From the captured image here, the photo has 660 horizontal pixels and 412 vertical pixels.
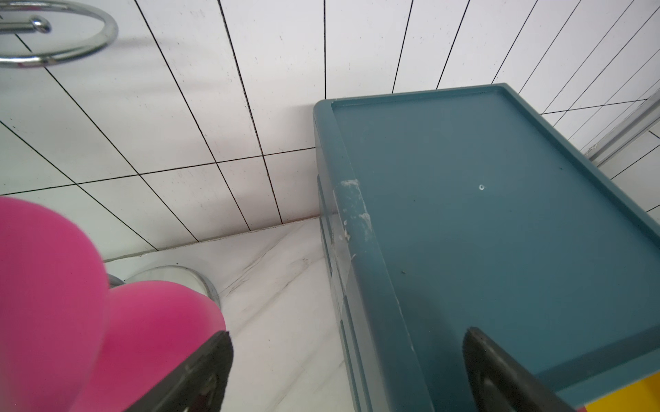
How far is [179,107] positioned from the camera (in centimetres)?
21.5

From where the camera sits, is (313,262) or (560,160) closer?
(560,160)

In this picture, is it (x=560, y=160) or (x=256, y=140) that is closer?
(x=560, y=160)

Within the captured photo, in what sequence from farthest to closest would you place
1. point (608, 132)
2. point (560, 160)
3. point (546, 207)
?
point (608, 132) > point (560, 160) > point (546, 207)

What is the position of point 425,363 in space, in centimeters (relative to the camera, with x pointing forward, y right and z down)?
(9.2, 3.4, 5.9)

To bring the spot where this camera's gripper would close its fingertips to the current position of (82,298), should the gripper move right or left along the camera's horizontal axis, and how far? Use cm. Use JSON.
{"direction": "left", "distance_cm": 6.7}

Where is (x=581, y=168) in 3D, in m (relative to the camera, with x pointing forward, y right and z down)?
(0.154, 0.162, -0.024)

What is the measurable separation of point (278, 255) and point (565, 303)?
30.7cm

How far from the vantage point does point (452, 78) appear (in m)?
0.268

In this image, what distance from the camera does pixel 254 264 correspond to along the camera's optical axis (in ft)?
1.095

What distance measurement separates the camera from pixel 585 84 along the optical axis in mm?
330

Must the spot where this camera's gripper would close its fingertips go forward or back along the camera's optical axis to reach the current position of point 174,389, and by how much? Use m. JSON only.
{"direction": "back", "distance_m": 0.031}

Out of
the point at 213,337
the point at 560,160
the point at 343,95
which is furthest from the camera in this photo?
the point at 343,95

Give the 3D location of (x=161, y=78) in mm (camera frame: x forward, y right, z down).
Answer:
(194, -150, -101)

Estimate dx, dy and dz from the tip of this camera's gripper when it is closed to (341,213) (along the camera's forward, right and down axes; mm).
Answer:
(31, 1, -47)

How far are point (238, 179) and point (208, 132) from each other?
69 mm

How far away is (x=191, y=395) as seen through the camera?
0.237 ft

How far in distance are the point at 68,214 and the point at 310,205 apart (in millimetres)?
289

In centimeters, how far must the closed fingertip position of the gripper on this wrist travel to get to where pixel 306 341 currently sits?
22.3

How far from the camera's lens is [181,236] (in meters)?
0.348

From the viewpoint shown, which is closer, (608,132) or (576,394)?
(576,394)

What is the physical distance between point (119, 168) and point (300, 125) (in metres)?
0.196

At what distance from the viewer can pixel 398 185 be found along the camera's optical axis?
0.139 m

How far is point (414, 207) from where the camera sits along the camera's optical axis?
0.131 m

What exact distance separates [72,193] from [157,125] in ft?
0.438

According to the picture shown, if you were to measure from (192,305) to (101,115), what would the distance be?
0.184 meters

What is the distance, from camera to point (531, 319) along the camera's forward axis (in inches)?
4.06
